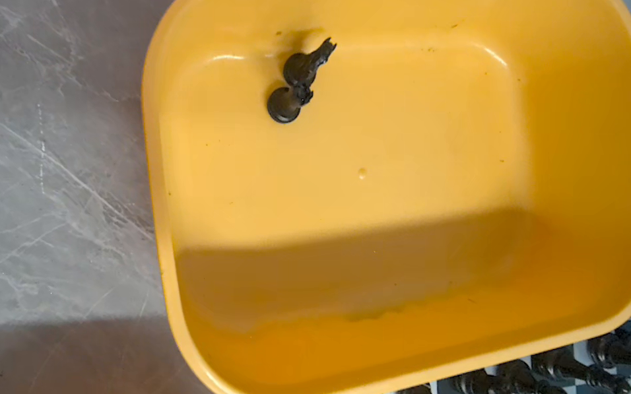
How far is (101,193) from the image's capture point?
0.664 ft

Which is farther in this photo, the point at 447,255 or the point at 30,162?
the point at 447,255

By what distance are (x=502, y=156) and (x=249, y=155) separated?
0.162 m

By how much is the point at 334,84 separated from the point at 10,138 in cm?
16.9

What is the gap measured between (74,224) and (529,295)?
24.2 cm

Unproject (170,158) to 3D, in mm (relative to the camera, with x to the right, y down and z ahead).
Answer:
(-73, -18, 212)

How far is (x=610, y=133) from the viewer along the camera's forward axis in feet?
0.877

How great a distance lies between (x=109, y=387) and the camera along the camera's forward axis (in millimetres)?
204

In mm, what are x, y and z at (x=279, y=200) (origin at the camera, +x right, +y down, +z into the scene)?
(-21, 1, 239)

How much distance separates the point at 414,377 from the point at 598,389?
17.6cm

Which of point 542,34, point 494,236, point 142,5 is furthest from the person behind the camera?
point 494,236

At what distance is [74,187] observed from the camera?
197 mm

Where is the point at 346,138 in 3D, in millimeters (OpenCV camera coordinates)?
(15, -31, 256)

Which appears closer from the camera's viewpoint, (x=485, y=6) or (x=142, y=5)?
(x=142, y=5)

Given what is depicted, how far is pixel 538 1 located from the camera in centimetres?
25.3

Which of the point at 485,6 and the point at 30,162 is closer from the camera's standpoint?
the point at 30,162

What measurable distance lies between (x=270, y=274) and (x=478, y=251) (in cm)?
13.2

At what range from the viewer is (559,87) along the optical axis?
28.4 cm

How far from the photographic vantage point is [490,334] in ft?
0.753

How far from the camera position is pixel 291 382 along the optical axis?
0.615ft

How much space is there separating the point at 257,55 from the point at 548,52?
16.6cm

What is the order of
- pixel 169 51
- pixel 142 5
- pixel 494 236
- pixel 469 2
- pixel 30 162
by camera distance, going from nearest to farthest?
pixel 169 51 → pixel 30 162 → pixel 142 5 → pixel 469 2 → pixel 494 236

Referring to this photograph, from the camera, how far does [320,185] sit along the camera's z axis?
24.9cm
